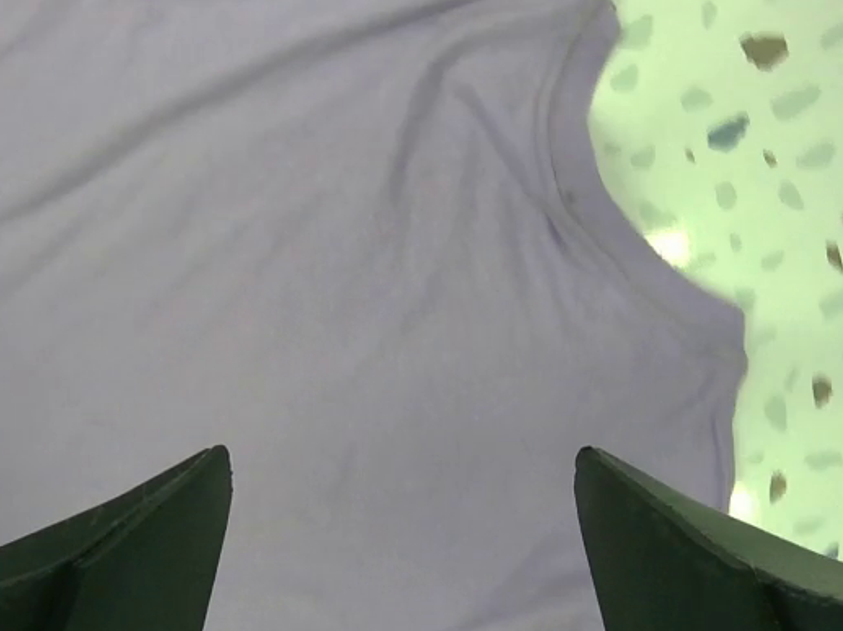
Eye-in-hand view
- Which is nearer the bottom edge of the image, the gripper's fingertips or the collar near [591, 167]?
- the gripper's fingertips
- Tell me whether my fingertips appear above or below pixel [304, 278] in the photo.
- below
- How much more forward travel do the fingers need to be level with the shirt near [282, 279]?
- 6.9 inches
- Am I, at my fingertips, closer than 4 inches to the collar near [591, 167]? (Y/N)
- N
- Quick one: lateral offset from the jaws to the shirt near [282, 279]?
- left 2.5 inches
